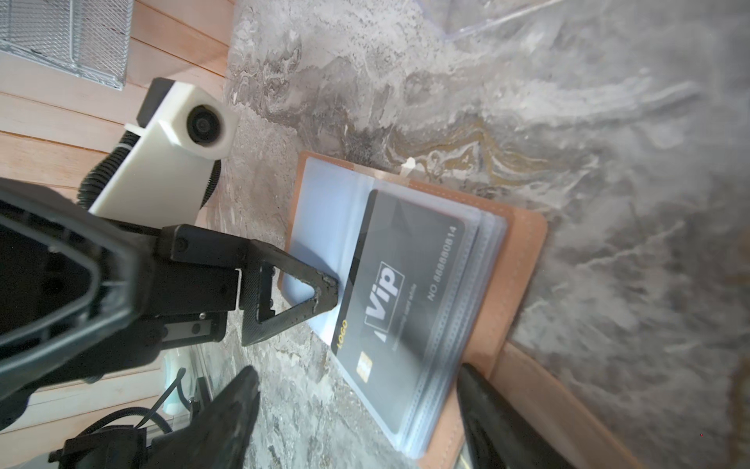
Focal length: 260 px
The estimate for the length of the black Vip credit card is 8.9 centimeters.
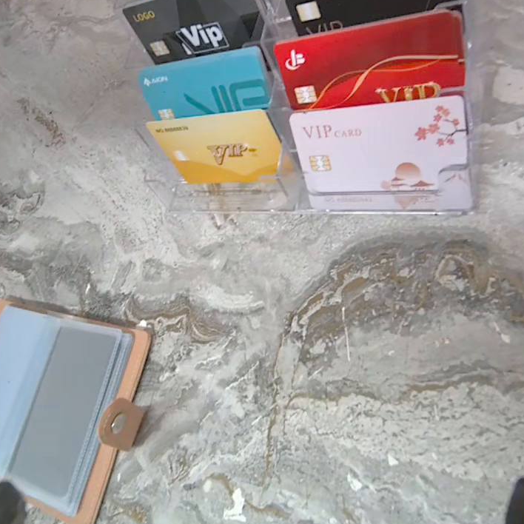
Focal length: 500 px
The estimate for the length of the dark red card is 8.8 centimeters.
